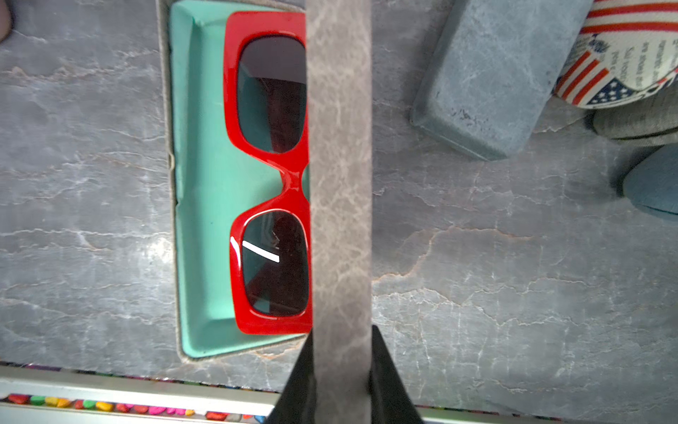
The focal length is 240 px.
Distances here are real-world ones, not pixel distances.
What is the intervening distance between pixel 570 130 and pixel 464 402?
0.216 metres

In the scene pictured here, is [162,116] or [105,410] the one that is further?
[105,410]

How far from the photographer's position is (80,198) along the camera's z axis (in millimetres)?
150

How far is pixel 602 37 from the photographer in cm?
13.5

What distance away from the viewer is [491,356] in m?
0.195

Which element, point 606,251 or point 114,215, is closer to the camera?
point 114,215

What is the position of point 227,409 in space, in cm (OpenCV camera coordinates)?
(-8.5, 14.3, 17.9)

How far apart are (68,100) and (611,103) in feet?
1.068

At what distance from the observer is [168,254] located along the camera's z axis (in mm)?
160

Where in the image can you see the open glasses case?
(198,219)

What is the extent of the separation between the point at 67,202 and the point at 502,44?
27.5 centimetres

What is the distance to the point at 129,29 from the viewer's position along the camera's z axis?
142mm

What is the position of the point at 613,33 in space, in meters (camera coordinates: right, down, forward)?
(0.152, -0.089, 0.131)

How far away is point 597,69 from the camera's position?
137 mm

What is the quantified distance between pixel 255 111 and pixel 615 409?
1.239ft

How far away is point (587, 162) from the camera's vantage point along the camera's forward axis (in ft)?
0.593

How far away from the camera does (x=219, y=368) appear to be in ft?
0.567

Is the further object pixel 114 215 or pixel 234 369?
pixel 234 369
